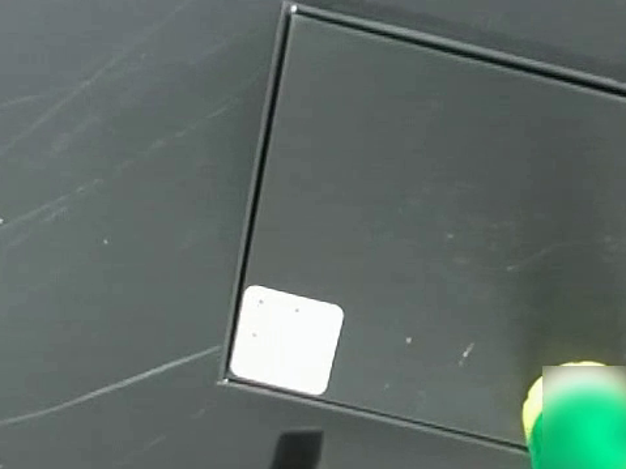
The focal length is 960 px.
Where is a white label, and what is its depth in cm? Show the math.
Pixel: (285, 341)
Endpoints: (236, 329), (335, 351)
Size in pixels = √((335 − 236)² + (351 − 329)²) = 101 px
Real size ≈ 2.7 cm
Distance = focal length × real size / size in pixels = 960 × 2.7 / 101 = 25.7 cm
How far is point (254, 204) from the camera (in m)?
0.237
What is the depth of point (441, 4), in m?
0.289
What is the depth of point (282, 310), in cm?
24.8
